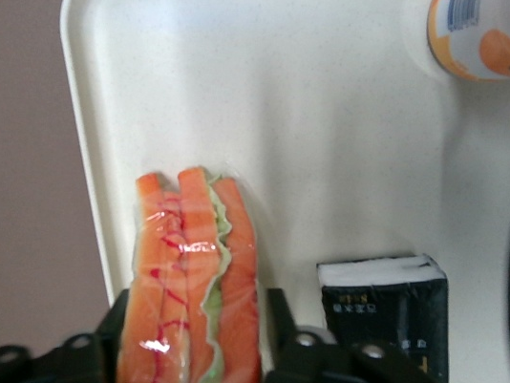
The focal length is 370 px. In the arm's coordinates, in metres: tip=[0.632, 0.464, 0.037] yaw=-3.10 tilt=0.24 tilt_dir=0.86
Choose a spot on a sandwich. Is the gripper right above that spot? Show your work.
Sandwich: pixel (194, 291)
Spot straight below the gripper: (222, 256)
Error right in the image ≈ 0.003 m
Error up in the image ≈ 0.022 m (as if seen from straight overhead; perspective puts the point's pixel below the landing spot)
Image right, in the arm's axes = (cos(yaw), sin(yaw)) = (cos(-3.10), sin(-3.10)) = (-0.999, -0.042)
Image up, in the arm's axes = (-sin(yaw), cos(yaw)) = (0.042, -0.999)
Move = error right × image right + error up × image up = 0.003 × (-0.999, -0.042) + 0.022 × (0.042, -0.999) = (-0.002, -0.022) m
Goal = tip + move = (0.632, 0.464) + (-0.002, -0.022) = (0.630, 0.442) m
Length of the move = √((-0.002)² + (-0.022)²) = 0.022 m
Lined up (within 0.02 m)? 0.022 ≥ 0.02, so no
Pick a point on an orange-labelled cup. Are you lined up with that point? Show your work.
Orange-labelled cup: pixel (482, 13)
Spot straight below the gripper: (222, 256)
Error right in the image ≈ 0.090 m
Error up in the image ≈ 0.109 m
Image right, in the arm's axes = (cos(yaw), sin(yaw)) = (cos(-3.10), sin(-3.10)) = (-0.999, -0.042)
Image up, in the arm's axes = (-sin(yaw), cos(yaw)) = (0.042, -0.999)
Move = error right × image right + error up × image up = 0.090 × (-0.999, -0.042) + 0.109 × (0.042, -0.999) = (-0.085, -0.113) m
Goal = tip + move = (0.632, 0.464) + (-0.085, -0.113) = (0.547, 0.351) m
Length of the move = √((-0.085)² + (-0.113)²) = 0.141 m
Lined up (within 0.02 m)? 0.141 ≥ 0.02, so no
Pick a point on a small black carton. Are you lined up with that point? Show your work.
Small black carton: pixel (384, 313)
Spot straight below the gripper: (222, 256)
Error right in the image ≈ 0.076 m
Error up in the image ≈ -0.008 m
Image right, in the arm's axes = (cos(yaw), sin(yaw)) = (cos(-3.10), sin(-3.10)) = (-0.999, -0.042)
Image up, in the arm's axes = (-sin(yaw), cos(yaw)) = (0.042, -0.999)
Move = error right × image right + error up × image up = 0.076 × (-0.999, -0.042) + (-0.008) × (0.042, -0.999) = (-0.076, 0.005) m
Goal = tip + move = (0.632, 0.464) + (-0.076, 0.005) = (0.556, 0.469) m
Length of the move = √((-0.076)² + 0.005²) = 0.076 m
Lined up (within 0.02 m)? 0.076 ≥ 0.02, so no
